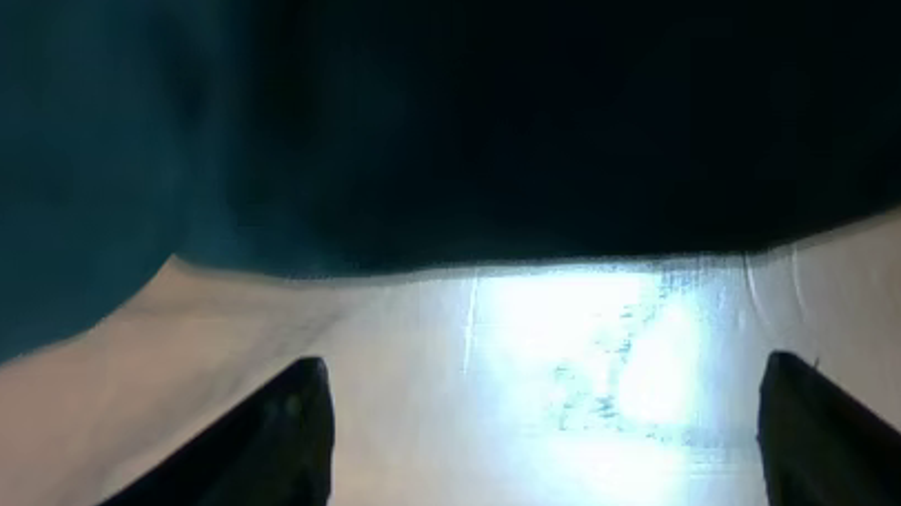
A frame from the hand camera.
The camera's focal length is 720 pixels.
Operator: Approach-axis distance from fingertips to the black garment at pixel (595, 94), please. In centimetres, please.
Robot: 4.2 centimetres.
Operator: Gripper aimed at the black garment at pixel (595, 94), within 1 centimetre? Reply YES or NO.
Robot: NO.
